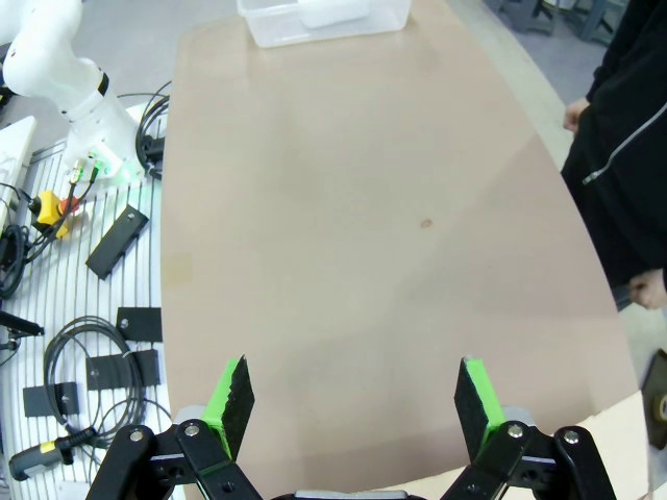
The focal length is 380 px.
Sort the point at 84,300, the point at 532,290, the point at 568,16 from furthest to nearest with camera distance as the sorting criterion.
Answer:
the point at 568,16 → the point at 84,300 → the point at 532,290

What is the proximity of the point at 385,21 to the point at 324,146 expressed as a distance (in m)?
0.312

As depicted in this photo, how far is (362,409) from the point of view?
1.294 ft

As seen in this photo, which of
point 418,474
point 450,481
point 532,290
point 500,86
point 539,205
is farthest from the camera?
point 500,86

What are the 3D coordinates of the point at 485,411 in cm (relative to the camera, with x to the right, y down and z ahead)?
(4.7, 4.7, 10.4)

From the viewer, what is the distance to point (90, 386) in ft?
1.786

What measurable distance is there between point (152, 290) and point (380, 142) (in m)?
0.459

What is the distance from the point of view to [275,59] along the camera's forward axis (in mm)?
619

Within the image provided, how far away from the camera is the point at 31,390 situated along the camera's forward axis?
21.32 inches

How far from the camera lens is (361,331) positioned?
428mm

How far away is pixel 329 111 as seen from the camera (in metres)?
0.558

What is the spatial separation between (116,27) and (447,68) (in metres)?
3.052

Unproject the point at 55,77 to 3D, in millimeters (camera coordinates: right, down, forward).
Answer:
(-453, -297, 439)

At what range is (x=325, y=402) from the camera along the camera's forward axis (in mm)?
399

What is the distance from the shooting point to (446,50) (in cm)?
61.2

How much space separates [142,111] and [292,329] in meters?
0.678

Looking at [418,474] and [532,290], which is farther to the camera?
[532,290]

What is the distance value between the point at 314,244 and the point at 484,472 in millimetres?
406

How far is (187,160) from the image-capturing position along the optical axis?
538mm

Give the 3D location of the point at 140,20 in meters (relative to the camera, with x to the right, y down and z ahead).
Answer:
(-1.548, -1.914, 2.288)

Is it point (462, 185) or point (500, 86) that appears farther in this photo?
point (500, 86)

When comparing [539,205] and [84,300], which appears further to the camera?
[84,300]

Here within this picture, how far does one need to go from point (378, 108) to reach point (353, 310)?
323 mm
